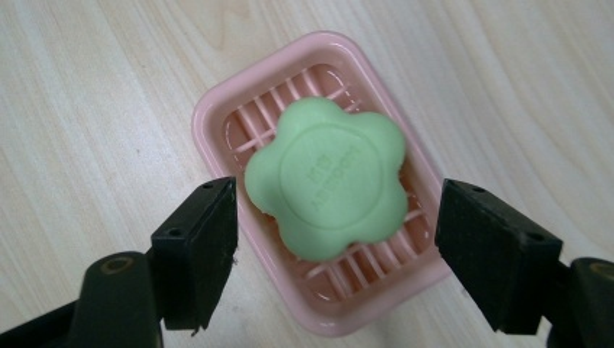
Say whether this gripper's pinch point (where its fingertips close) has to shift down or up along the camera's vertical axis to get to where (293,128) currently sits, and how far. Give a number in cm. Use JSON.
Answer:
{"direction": "up", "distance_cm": 2.4}

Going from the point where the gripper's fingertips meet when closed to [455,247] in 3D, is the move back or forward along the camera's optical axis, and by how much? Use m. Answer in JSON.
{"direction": "back", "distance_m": 0.024}

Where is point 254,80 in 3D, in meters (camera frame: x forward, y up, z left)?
(0.142, 0.042, 0.024)

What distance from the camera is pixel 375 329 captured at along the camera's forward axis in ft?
0.55

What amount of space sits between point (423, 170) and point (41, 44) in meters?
0.21

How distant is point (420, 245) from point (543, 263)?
0.294 feet

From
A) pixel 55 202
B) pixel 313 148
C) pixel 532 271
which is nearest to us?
pixel 532 271

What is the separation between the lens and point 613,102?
0.556ft

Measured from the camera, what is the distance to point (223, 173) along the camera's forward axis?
5.42 inches

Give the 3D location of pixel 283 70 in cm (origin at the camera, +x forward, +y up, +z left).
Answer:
(14.3, 4.7, 1.1)

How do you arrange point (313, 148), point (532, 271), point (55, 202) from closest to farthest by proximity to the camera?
point (532, 271)
point (313, 148)
point (55, 202)

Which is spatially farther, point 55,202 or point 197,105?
point 55,202

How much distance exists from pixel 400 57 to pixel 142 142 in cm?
14.9

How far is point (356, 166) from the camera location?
11.8 centimetres

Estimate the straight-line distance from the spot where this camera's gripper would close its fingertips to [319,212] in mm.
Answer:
10

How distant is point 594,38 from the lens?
0.17m

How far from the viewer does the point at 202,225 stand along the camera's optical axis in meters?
0.07

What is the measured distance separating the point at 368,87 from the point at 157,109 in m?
0.12

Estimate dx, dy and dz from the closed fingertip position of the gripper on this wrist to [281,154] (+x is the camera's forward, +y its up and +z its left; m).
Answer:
(0.007, 0.014, 0.018)

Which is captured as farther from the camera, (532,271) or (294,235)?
(294,235)

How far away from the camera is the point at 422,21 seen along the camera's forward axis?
6.80 inches

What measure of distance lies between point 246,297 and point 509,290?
0.13 m

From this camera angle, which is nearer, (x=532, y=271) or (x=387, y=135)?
(x=532, y=271)

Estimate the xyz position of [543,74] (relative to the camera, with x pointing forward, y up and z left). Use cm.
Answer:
(17.1, 5.4, -13.0)

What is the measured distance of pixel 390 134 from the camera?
12.3 cm

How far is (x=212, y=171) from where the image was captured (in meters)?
0.14
